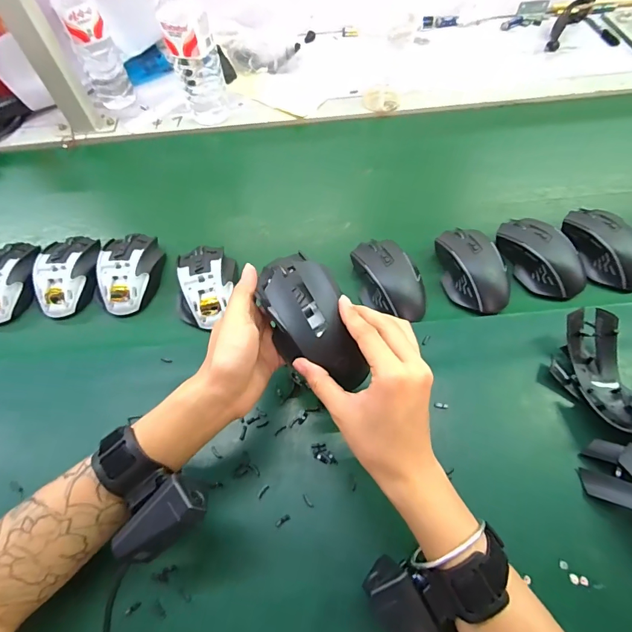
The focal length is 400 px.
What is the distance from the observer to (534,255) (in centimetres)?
45.5

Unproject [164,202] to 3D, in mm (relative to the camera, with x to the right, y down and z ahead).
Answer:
(-309, -231, 806)

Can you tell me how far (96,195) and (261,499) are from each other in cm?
65.1

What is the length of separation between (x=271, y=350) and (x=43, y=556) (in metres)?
0.22

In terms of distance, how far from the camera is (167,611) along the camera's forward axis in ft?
1.05

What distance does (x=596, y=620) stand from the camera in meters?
0.30

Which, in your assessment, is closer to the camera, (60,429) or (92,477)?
(92,477)

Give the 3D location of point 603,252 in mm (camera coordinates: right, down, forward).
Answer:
(332, -73, 456)

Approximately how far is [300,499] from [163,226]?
0.66m

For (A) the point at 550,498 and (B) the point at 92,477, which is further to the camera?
(A) the point at 550,498

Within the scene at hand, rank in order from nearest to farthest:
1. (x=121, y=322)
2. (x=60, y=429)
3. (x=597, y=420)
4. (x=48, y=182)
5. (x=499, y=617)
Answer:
(x=499, y=617), (x=597, y=420), (x=60, y=429), (x=121, y=322), (x=48, y=182)

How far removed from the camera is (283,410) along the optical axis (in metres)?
0.40

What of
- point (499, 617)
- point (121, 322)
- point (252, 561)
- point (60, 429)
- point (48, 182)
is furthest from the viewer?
point (48, 182)

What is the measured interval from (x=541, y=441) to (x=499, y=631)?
17.2cm

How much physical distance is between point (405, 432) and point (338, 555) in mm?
140

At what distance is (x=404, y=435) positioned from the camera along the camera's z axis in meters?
0.27

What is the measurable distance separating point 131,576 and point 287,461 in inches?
6.19

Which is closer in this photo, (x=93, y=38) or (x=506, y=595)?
(x=506, y=595)

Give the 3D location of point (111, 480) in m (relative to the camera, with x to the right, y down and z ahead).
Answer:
(-0.147, 0.118, 0.284)

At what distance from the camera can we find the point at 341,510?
35.0 cm

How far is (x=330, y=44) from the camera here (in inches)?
31.19

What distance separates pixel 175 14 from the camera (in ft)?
1.74

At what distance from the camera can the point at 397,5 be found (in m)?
0.77
